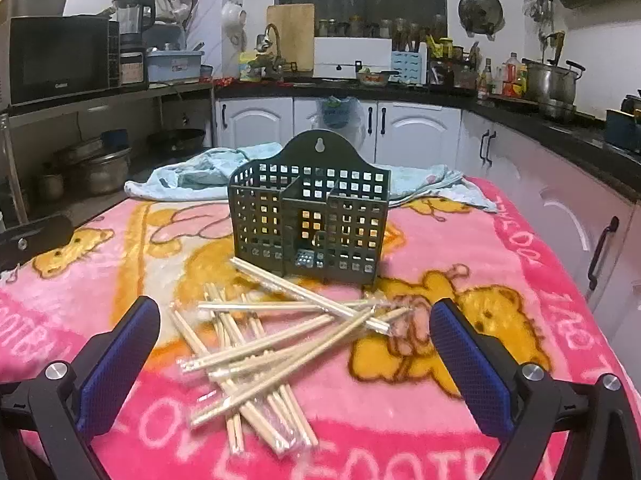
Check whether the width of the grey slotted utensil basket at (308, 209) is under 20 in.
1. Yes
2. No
1
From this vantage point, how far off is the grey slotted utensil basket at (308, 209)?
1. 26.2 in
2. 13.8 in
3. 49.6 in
2
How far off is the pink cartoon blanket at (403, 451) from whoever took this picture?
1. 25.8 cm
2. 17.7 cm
2
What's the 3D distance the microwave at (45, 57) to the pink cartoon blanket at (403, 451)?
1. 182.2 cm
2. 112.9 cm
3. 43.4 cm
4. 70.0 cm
2
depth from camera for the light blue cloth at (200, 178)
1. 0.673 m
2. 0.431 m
1
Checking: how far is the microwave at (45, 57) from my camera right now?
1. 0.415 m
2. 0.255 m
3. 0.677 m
3
